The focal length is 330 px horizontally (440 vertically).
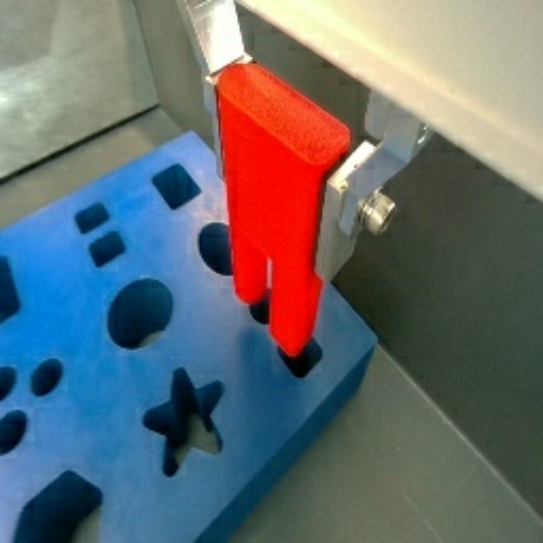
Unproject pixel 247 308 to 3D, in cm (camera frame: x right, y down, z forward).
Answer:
(-1.2, 1.8, 21.7)

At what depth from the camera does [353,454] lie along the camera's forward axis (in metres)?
0.220

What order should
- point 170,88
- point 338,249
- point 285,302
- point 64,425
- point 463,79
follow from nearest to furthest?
point 463,79, point 338,249, point 285,302, point 64,425, point 170,88

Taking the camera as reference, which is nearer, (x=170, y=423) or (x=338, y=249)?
(x=338, y=249)

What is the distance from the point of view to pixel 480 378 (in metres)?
0.210

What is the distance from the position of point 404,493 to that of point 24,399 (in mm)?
231

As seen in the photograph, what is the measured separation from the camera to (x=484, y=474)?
0.213m

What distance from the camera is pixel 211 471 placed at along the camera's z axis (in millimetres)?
167

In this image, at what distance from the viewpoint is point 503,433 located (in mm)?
206

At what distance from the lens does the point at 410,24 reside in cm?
6.7

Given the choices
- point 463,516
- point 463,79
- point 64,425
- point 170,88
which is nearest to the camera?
point 463,79

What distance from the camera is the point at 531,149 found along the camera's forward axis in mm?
60

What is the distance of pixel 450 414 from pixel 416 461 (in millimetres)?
37

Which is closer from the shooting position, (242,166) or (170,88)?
(242,166)

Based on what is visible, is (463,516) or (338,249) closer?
(338,249)

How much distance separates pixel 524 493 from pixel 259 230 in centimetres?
21.0

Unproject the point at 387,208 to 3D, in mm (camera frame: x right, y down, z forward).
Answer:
(38, -15, 103)

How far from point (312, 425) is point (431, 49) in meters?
0.168

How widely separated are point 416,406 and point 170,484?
17.2cm

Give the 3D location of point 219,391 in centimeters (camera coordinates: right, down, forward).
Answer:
(-2.7, 5.3, 19.6)

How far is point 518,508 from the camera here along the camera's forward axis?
203mm

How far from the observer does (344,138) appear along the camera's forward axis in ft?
0.355

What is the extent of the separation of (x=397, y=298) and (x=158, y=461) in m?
0.179
